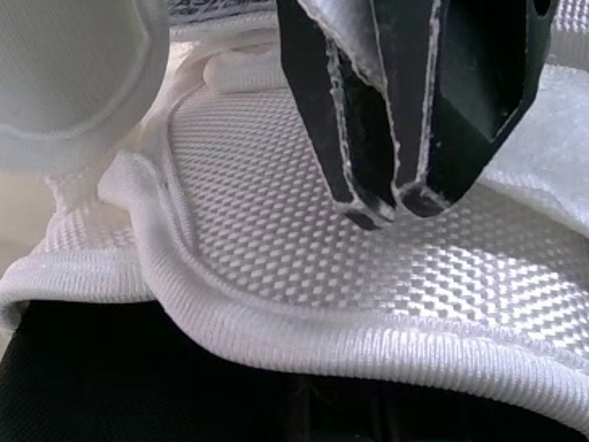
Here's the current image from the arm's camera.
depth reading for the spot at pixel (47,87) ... 0.10 metres
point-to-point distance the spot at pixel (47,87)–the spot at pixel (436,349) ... 0.07 metres
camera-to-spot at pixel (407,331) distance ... 0.06 metres
